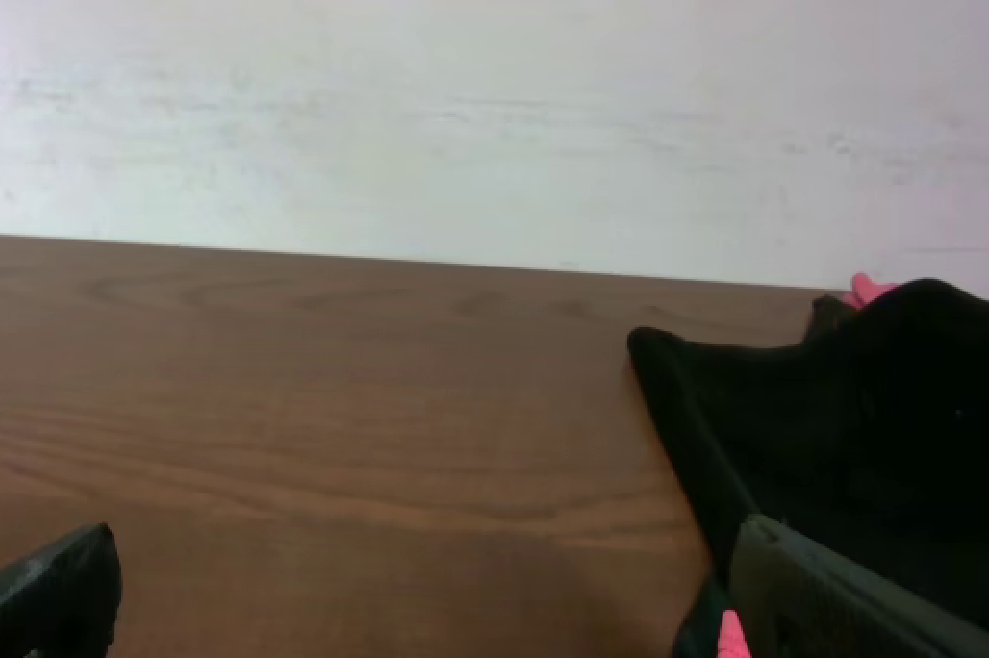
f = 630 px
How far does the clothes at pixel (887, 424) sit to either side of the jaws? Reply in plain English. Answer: Approximately 287 mm right.
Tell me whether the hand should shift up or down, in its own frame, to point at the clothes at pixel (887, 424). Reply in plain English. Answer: Shift down.
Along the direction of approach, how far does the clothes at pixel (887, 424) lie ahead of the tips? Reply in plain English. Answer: Still 257 mm.
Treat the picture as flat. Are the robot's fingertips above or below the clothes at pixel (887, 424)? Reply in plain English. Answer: In the picture, the robot's fingertips are below the clothes at pixel (887, 424).
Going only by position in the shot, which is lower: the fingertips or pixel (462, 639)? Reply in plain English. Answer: Pixel (462, 639) is lower in the shot.
